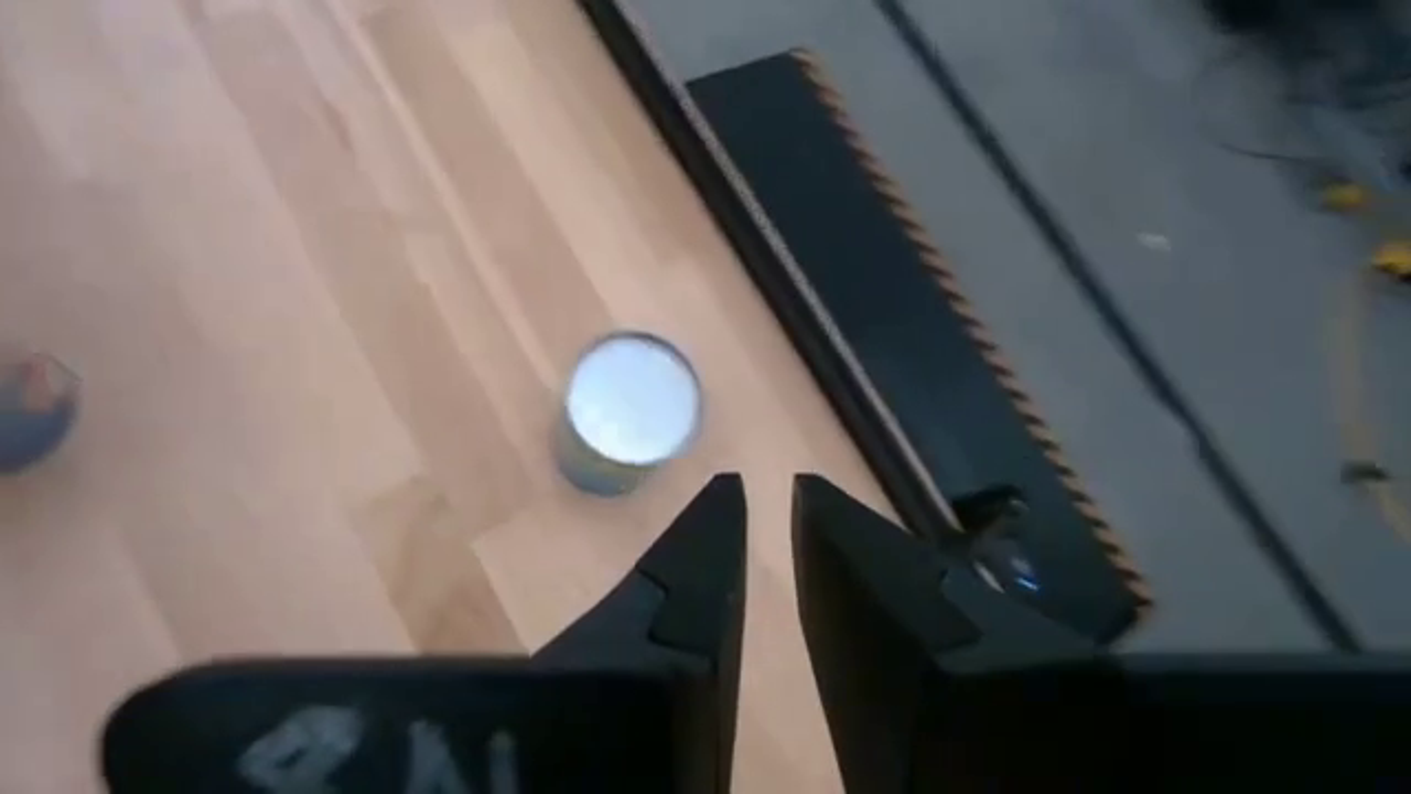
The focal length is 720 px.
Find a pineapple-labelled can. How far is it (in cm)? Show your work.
Pixel: (629, 422)
Edges: (564, 397), (695, 436)
Size in pixels = √((695 - 564)² + (436 - 397)²) = 137 px
Actual size ≈ 6.6 cm
Distance = focal length · actual size / size in pixels = 720 · 6.6 / 137 = 34.7 cm
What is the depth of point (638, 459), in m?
0.344
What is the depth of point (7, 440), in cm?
32.8
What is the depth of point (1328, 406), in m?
1.723
